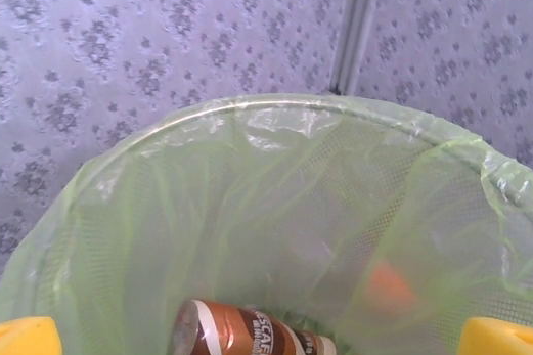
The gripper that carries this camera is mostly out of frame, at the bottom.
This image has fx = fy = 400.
The bin at (278, 202) lies to the gripper's right.
Aligning the TCP with the bottle at (217, 337) requires a shift to the left.
The axial distance from the jaws to the bin at (278, 202) is 21.6 cm.
